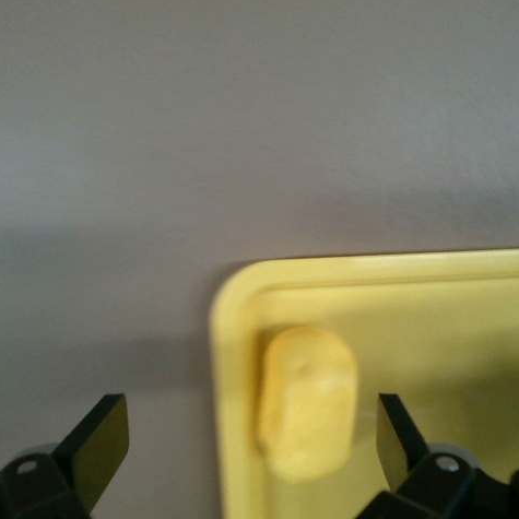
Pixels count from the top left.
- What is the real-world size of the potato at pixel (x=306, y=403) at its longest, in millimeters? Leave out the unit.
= 94
